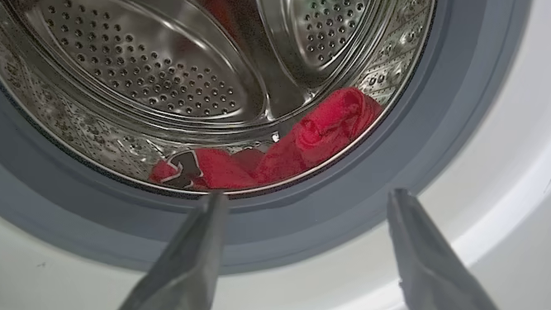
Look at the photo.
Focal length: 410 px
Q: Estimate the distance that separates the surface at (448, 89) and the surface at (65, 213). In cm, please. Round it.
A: ~26 cm
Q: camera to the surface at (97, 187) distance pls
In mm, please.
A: ~315 mm
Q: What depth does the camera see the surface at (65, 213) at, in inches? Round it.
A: ~10 in
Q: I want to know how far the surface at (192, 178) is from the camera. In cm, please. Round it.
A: ~40 cm
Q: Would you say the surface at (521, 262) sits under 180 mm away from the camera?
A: no
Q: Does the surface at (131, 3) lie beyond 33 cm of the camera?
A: yes
